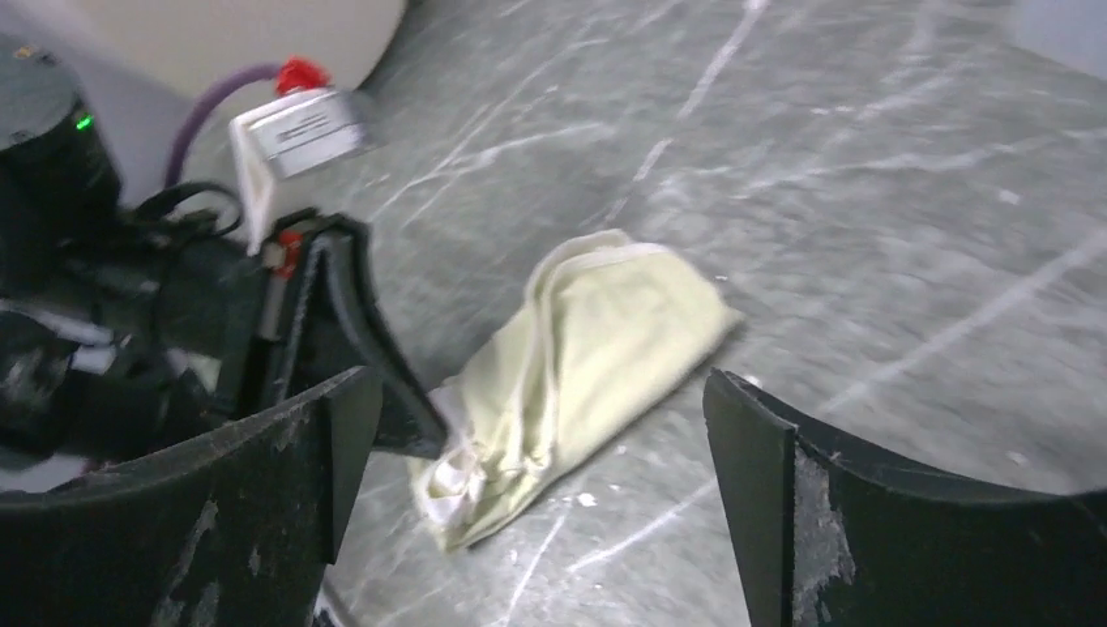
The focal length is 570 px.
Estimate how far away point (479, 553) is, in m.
0.285
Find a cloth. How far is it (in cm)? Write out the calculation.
Pixel: (620, 320)
Endpoints: (415, 501), (681, 257)
Size in pixels = √((681 - 415)² + (501 - 257)²) = 361 px
Real size ≈ 17.6 cm
Distance = focal length · real size / size in pixels = 570 · 17.6 / 361 = 27.8 cm
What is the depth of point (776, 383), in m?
0.251
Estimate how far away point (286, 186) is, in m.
0.228
